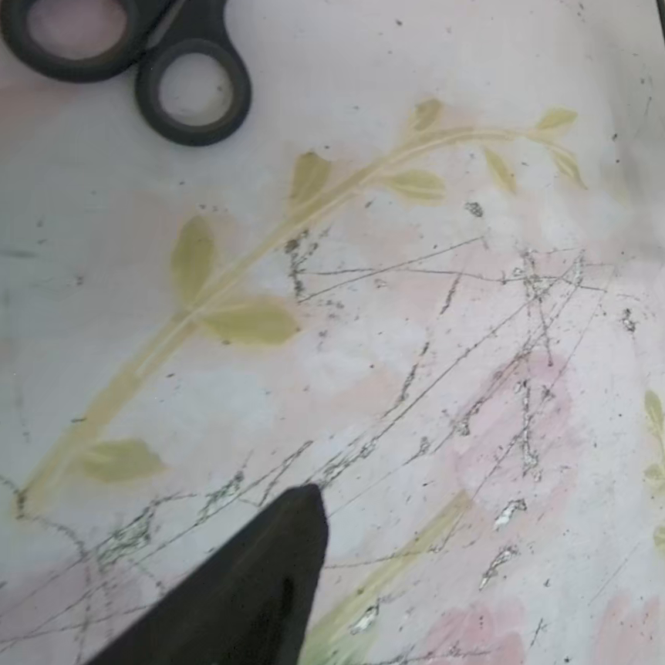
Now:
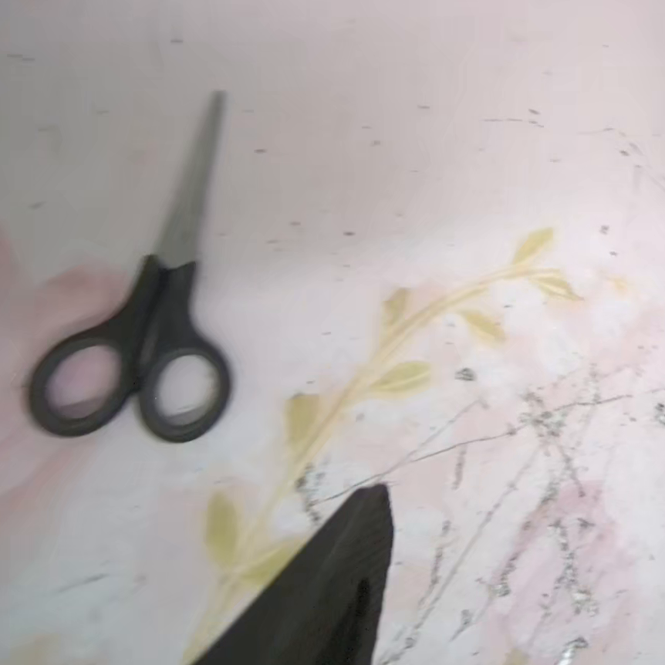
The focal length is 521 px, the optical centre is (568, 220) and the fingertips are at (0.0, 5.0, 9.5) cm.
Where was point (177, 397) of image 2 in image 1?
[180, 94]
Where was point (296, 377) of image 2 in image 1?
[314, 135]
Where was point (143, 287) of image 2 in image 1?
out of view
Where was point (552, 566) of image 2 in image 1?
[512, 422]
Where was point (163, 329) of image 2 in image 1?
[186, 13]
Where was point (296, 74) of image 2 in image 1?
out of view
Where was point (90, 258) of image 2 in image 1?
out of view
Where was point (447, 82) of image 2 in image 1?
out of view
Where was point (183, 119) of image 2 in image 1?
out of view
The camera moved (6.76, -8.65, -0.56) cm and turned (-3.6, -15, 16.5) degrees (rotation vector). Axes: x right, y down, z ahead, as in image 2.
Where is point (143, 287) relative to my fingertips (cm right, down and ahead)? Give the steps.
Match in image 1: out of view, so can't triangulate
Depth by eye ≈ 20.7 cm
Right of the camera ≈ -16.9 cm
Down from the camera ≈ 2.5 cm
Offset = (right, down, depth) − fingertips = (-16.9, 2.5, 20.7) − (0.0, 5.0, 9.5) = (-16.9, -2.5, 11.2) cm
Between the fingers? no
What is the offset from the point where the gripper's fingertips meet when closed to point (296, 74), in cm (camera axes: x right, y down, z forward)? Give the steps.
Match in image 1: out of view, so can't triangulate
Depth by eye ≈ 25.3 cm
Right of the camera ≈ -13.2 cm
Down from the camera ≈ -6.6 cm
Offset = (right, down, depth) − fingertips = (-13.2, -6.6, 25.3) − (0.0, 5.0, 9.5) = (-13.2, -11.6, 15.8) cm
Between the fingers? no
